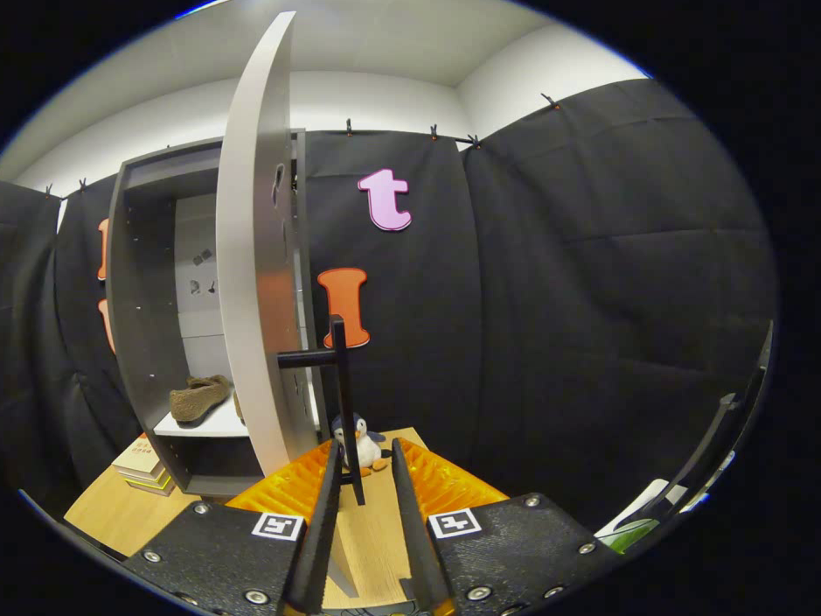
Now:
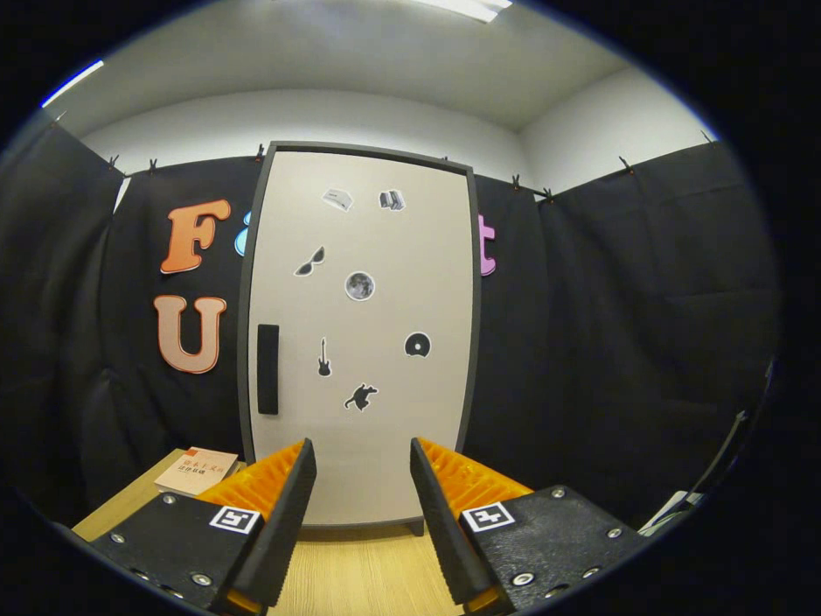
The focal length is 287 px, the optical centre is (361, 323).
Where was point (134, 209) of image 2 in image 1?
[73, 227]
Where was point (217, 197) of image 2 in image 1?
hidden
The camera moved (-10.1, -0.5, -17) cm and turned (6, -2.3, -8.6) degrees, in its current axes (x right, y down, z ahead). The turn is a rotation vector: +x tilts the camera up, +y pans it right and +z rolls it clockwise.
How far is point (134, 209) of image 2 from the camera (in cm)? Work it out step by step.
Match in image 1: (73, 227)
Lens distortion: too large to triangulate
Depth ≈ 88.7 cm
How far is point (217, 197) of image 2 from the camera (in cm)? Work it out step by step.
Match in image 1: hidden, so can't triangulate
Depth ≈ 93.5 cm
